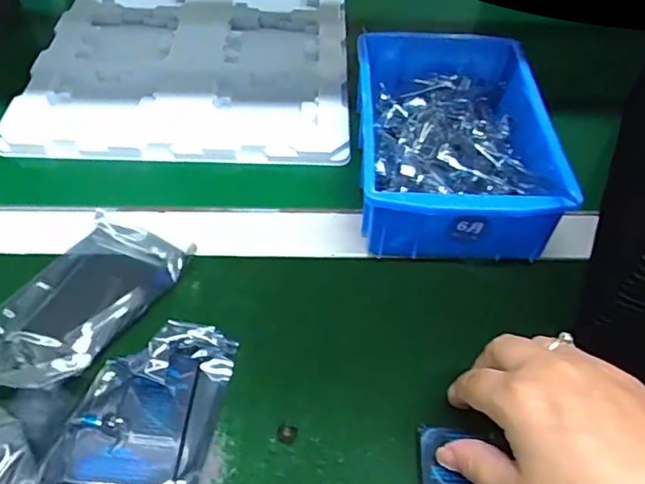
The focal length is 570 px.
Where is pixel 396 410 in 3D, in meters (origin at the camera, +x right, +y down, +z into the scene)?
(0.042, 0.096, 0.328)

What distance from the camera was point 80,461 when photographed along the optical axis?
0.292 meters

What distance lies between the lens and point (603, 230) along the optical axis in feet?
1.377

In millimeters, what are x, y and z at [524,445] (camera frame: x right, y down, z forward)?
(84, 85, 240)

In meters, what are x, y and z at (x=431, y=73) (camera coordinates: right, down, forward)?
(0.090, -0.139, 0.474)

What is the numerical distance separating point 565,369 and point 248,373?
176 millimetres

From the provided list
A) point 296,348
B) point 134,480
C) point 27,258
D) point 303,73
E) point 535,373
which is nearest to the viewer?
point 535,373

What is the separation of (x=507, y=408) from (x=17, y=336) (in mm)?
277

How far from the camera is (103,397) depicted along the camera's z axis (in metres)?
0.317

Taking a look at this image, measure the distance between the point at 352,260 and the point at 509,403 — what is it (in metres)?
0.170

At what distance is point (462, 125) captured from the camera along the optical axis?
16.80 inches

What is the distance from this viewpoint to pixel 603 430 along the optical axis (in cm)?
22.5

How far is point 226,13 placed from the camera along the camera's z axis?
1.945ft

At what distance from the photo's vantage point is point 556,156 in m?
0.381

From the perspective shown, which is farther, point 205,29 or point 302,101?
point 205,29

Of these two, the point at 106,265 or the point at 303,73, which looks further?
the point at 303,73

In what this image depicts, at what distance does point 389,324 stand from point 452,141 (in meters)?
0.144

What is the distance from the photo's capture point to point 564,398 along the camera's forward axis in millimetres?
238

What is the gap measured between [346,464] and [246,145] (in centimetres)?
25.9

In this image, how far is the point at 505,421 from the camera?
250 millimetres

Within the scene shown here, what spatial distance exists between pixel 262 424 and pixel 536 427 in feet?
0.488

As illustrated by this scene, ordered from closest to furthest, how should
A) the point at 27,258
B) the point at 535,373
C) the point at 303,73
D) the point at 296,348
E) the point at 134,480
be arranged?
the point at 535,373
the point at 134,480
the point at 296,348
the point at 27,258
the point at 303,73

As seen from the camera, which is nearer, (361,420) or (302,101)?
(361,420)
